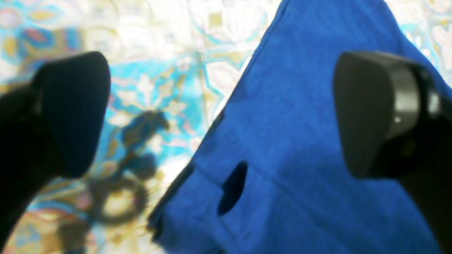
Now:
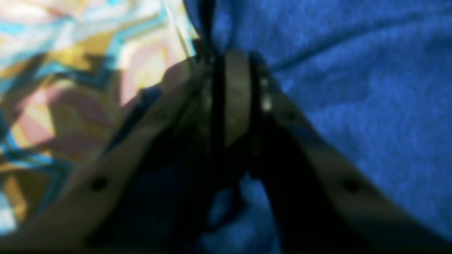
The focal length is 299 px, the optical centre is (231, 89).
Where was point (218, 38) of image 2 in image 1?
[282, 62]
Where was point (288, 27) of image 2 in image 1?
[306, 66]
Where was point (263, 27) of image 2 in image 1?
[297, 63]
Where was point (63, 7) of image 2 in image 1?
[233, 39]
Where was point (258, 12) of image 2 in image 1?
[296, 57]
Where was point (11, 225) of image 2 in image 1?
[202, 110]
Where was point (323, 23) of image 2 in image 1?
[319, 67]
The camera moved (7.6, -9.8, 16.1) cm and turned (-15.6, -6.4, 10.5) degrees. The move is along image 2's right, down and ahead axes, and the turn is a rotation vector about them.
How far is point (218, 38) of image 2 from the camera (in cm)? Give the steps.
In image 1: (282, 62)
Lens distortion: small
Corrected for the turn = (282, 62) rotated by (15.6, 6.4, -10.5) degrees = (308, -39)
Shift in x = 308 - 218 = 90 px
Pixels from centre = 308 - 231 = 77 px
Depth = (focal length · move right - pixels from centre · move ahead) / shift = (299 · 7.6 - 77 · 16.1) / 90 = (2272.4 - 1239.7) / 90 = 1032.7 / 90 = 11.5 cm
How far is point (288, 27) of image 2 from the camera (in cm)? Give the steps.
In image 1: (306, 66)
Lens distortion: small
Corrected for the turn = (306, 66) rotated by (15.6, 6.4, -10.5) degrees = (335, -40)
Shift in y = -40 - 27 = -67 px
Pixels from centre = -40 - 89 = -129 px
Depth = (focal length · move down - pixels from centre · move ahead) / shift = (299 · (-9.8) - (-129) · 16.1) / (-67) = (-2930.2 - (-2076.9)) / (-67) = -853.3 / (-67) = 12.7 cm
